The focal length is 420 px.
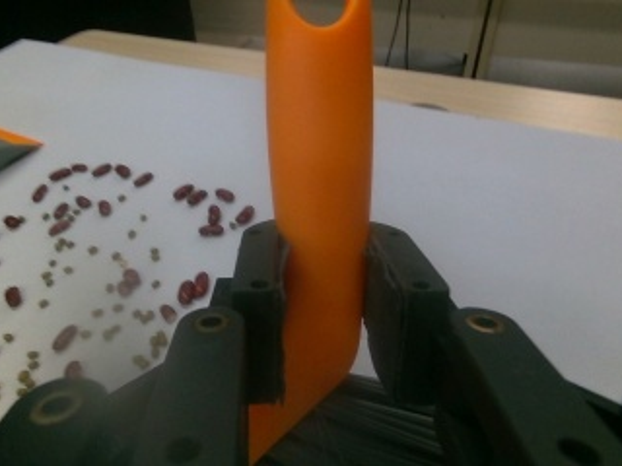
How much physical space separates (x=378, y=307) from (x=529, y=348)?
0.101 feet

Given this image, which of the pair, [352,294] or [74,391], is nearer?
[74,391]

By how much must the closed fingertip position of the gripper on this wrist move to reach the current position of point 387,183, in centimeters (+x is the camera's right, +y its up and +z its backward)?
(5.0, 4.0, -17.8)

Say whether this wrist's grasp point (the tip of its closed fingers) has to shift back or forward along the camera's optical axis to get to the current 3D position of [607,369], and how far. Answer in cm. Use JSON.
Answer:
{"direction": "forward", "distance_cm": 8.0}

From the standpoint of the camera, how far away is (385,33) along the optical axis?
134.8 cm

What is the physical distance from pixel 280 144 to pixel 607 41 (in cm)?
146.0

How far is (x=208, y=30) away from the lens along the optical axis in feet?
5.25

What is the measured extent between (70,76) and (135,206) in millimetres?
269

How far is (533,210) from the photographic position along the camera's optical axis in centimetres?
26.4

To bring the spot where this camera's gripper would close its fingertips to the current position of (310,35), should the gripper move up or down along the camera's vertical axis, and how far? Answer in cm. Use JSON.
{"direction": "up", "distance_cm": 4.2}

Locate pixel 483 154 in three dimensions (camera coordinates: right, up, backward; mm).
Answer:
(121, 56, -306)

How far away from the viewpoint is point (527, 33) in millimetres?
1256

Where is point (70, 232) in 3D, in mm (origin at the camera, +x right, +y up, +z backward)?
(-162, 1, -274)

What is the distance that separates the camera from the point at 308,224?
86mm

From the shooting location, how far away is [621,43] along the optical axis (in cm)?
118.0

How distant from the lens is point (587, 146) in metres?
0.30

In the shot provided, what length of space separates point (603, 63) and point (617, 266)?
129.4cm

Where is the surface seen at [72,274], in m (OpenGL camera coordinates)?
(-0.145, -0.026, -0.247)

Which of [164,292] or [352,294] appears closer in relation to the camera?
[352,294]

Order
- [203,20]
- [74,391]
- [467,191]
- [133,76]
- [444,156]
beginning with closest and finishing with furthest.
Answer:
[74,391] < [467,191] < [444,156] < [133,76] < [203,20]

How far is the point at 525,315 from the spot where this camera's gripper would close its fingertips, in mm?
149

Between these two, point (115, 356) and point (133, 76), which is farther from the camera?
point (133, 76)

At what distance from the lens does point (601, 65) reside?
4.058 feet

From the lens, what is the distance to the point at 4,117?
0.40 meters

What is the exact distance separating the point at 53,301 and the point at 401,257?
225mm

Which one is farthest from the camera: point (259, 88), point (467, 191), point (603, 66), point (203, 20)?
point (203, 20)
